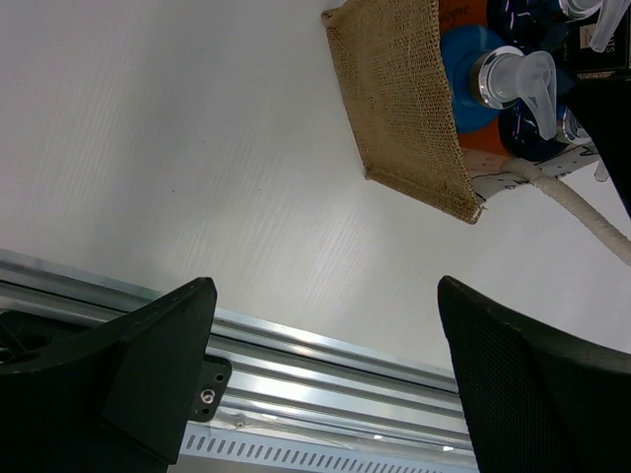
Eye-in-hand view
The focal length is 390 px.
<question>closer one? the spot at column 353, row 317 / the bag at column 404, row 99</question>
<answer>bag at column 404, row 99</answer>
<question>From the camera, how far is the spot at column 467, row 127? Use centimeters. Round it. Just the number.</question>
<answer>21</answer>
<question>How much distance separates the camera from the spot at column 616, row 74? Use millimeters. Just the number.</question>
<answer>258</answer>
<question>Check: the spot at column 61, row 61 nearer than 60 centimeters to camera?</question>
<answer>yes</answer>
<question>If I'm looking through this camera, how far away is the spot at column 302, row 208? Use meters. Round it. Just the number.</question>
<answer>0.35</answer>
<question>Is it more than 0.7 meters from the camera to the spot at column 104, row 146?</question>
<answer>no</answer>
